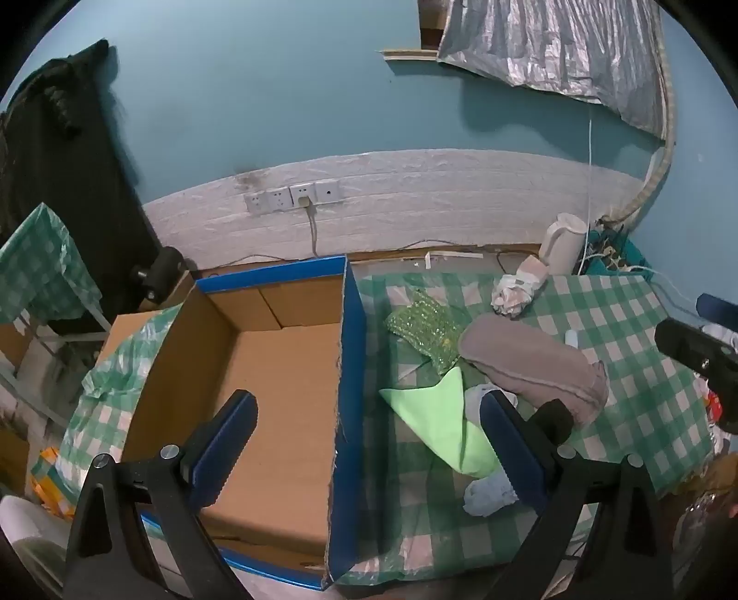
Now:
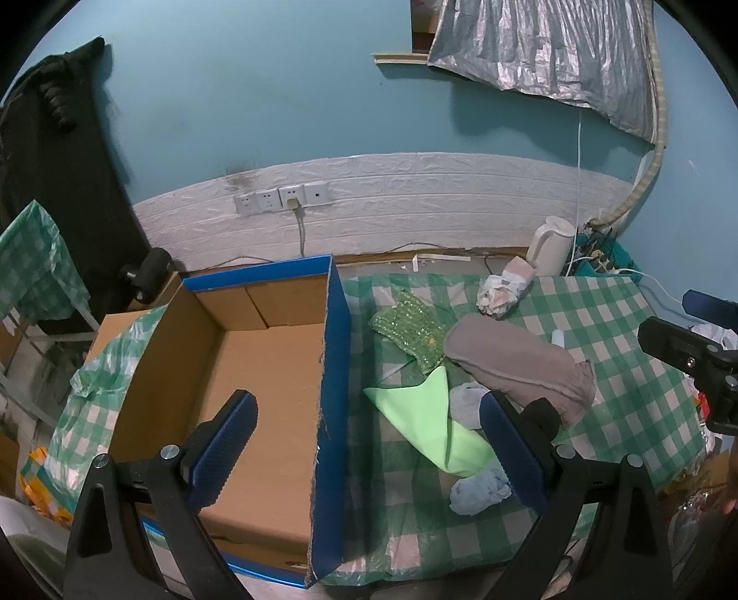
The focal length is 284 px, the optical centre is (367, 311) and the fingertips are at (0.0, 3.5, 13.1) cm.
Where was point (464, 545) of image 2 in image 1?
[476, 545]
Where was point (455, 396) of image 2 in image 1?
[470, 397]
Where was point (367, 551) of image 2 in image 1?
[381, 551]
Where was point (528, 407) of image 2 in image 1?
[542, 408]
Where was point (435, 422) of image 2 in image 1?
[449, 423]
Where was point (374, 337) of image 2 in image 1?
[389, 338]
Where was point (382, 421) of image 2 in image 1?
[397, 422]
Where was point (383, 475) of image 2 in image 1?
[399, 476]
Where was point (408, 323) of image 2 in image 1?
[423, 323]
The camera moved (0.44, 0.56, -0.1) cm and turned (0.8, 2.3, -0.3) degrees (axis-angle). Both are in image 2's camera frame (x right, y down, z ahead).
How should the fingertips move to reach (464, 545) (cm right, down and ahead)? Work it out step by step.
Same point in image 1: (476, 545)
Lens distortion: too large to triangulate
Depth by eye ≈ 18.8 cm
Right of the camera ≈ 9.2 cm
Down from the camera ≈ 22.2 cm
From the fingertips = (right, down, depth) − fingertips = (9.2, 22.2, 18.8) − (0.0, 3.5, 13.1) = (9.2, 18.7, 5.7) cm
Is that point where the fingertips would close? no
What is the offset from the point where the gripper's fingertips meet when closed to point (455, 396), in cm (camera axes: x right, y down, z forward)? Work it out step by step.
Same point in image 1: (470, 397)
Lens distortion: small
Without the rotation = (470, 397) rotated by (-0.8, -2.3, 0.3) degrees = (457, 401)
Disparity in y = 401 − 396 = 5 px, too small to triangulate
Depth by eye ≈ 28.3 cm
Right of the camera ≈ 9.4 cm
Down from the camera ≈ 9.1 cm
From the fingertips = (right, down, depth) − fingertips = (9.4, 9.1, 28.3) − (0.0, 3.5, 13.1) = (9.4, 5.6, 15.2) cm
Is that point where the fingertips would close? no
